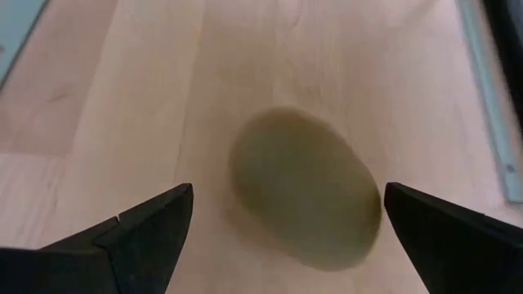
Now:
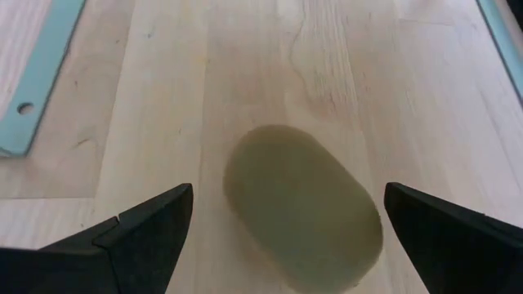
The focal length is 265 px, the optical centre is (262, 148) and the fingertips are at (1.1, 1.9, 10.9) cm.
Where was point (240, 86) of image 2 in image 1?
[232, 65]
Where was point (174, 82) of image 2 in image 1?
[164, 52]
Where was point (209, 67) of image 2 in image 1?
[202, 42]
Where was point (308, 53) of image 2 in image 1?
[302, 44]
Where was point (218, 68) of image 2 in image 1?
[211, 44]
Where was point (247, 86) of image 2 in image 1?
[238, 65]
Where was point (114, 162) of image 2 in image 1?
[92, 125]
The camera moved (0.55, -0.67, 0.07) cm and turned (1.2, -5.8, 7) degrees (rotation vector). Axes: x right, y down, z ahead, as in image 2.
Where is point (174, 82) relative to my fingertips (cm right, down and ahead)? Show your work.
In image 1: (164, 52)
Lens distortion: small
Without the rotation = (164, 52) rotated by (-1.2, 5.8, -7) degrees = (184, 72)
Parallax in x = 184 - 174 = 10 px
Pixels from centre = 184 - 262 = -78 px
Depth = (focal length * move right - pixels from centre * move ahead) / parallax = (265 * 0.55 - (-78) * 0.07) / 10 = (145.75 - (-5.46)) / 10 = 151.21 / 10 = 15.1 cm
Right of the camera = (x - centre x) * depth / focal length = (174 - 262) * 15.1 / 265 = -5.0 cm
Down from the camera = (y - centre y) * depth / focal length = (82 - 148) * 15.1 / 265 = -3.8 cm
From the fingertips = (right, down, depth) - fingertips = (-5.0, -3.8, 15.1) - (1.1, 1.9, 10.9) = (-6.1, -5.7, 4.2) cm
Would closing now pinch that exact spot? no
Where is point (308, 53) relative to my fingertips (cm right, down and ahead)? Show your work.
In image 1: (302, 44)
Lens distortion: small
Without the rotation = (302, 44) rotated by (-1.2, 5.8, -7) degrees = (317, 43)
Parallax in y = 43 - 53 = -10 px
Pixels from centre = 43 - 148 = -105 px
Depth = (focal length * move down - pixels from centre * move ahead) / parallax = (265 * (-0.67) - (-105) * 0.07) / (-10) = (-177.55 - (-7.35)) / (-10) = -170.2 / (-10) = 17.0 cm
Right of the camera = (x - centre x) * depth / focal length = (308 - 262) * 17.0 / 265 = 3.0 cm
Down from the camera = (y - centre y) * depth / focal length = (53 - 148) * 17.0 / 265 = -6.1 cm
From the fingertips = (right, down, depth) - fingertips = (3.0, -6.1, 17.0) - (1.1, 1.9, 10.9) = (1.9, -8.0, 6.1) cm
Would closing now pinch that exact spot? no
